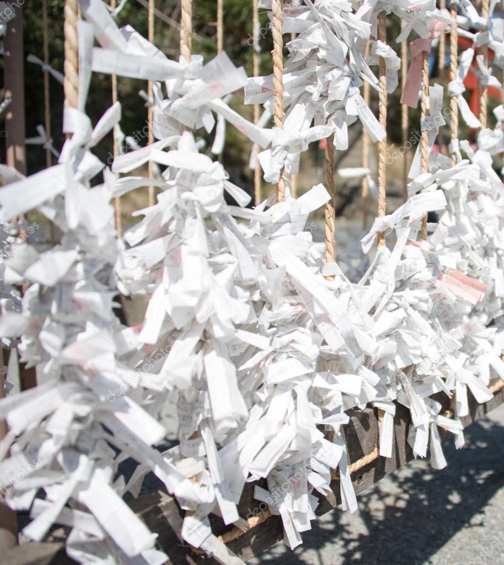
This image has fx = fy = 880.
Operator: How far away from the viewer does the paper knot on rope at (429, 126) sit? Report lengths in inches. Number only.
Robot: 45.8
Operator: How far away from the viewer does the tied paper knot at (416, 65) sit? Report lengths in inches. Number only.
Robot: 46.4
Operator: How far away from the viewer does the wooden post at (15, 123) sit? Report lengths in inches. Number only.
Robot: 56.3
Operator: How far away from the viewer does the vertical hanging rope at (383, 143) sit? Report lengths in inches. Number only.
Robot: 43.4
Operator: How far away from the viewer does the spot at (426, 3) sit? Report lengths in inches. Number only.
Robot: 42.9
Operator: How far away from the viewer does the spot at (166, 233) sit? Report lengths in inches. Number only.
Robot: 35.1
